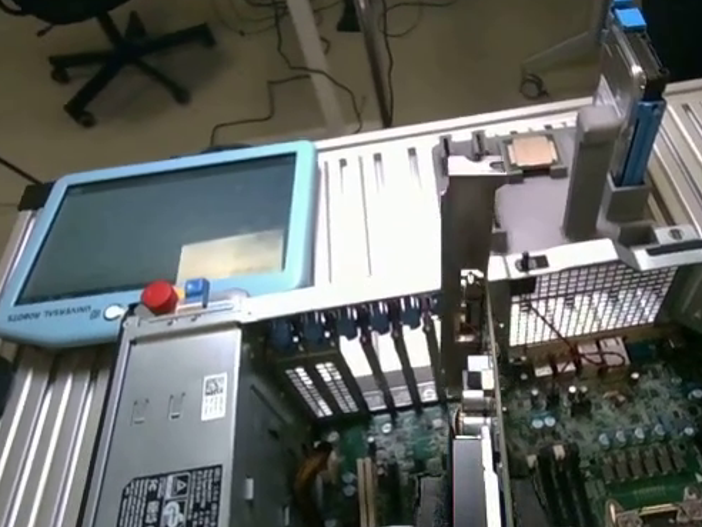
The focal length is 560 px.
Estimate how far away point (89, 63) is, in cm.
230.1
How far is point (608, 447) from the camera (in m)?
0.412
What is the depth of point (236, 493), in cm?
28.2
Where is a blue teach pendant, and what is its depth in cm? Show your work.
Location: (163, 239)
Opposite edges: (13, 270), (313, 222)
Span in pixels = sqrt((313 - 13)^2 + (270 - 222)^2) = 304 px
Real span ≈ 30.5 cm
Depth = focal length * real span / span in pixels = 560 * 30.5 / 304 = 56.2 cm
